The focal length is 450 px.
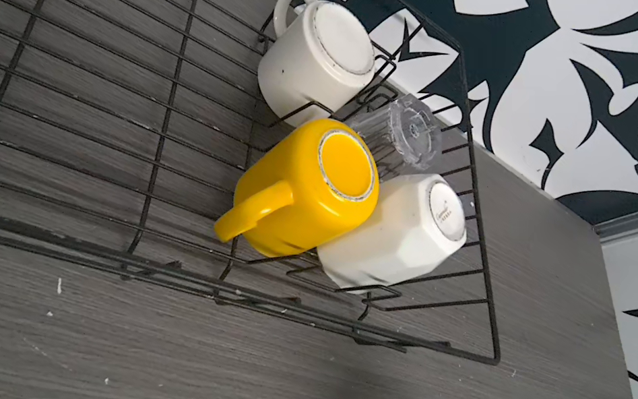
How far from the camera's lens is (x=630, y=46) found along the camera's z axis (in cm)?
62.2

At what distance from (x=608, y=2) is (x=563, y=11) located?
0.156 ft

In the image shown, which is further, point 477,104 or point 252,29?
point 477,104

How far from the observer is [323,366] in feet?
1.32

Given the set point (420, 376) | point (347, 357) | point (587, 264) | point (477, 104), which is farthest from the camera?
point (587, 264)

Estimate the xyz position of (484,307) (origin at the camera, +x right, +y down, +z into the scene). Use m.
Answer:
(0.212, 0.132, 0.603)

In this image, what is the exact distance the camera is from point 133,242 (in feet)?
1.04

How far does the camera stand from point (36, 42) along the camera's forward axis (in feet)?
1.07

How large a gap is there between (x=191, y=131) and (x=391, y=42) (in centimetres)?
35.3

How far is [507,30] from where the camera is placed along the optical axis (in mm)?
610

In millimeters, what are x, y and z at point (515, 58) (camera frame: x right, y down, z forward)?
(270, -182, 647)

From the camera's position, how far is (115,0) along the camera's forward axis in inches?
15.18

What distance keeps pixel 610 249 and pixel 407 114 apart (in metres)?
0.78

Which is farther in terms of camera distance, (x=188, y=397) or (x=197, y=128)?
(x=197, y=128)

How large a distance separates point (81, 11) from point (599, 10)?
58.8 cm

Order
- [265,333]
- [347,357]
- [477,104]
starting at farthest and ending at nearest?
[477,104]
[347,357]
[265,333]

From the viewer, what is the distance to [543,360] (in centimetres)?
64.3

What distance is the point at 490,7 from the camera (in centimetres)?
58.4

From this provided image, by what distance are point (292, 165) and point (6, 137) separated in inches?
7.66

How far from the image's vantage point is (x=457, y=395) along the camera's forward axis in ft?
1.68

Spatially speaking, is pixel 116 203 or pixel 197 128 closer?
pixel 116 203

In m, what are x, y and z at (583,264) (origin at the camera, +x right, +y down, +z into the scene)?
(0.464, 0.108, 0.836)

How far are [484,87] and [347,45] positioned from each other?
0.37 m
